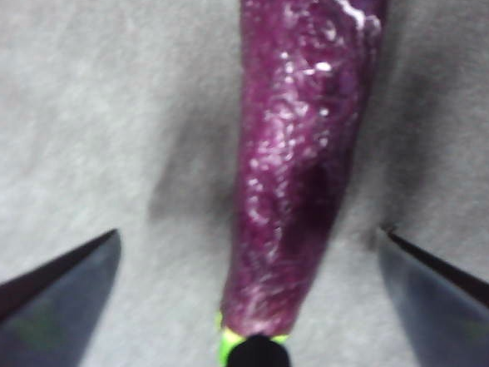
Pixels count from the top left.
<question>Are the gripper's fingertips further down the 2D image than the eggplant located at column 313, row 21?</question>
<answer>yes</answer>
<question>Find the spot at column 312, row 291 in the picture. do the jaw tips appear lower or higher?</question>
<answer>higher</answer>
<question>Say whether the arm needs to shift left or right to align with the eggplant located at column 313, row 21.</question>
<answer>right</answer>
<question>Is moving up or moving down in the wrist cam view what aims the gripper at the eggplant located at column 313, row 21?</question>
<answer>up</answer>
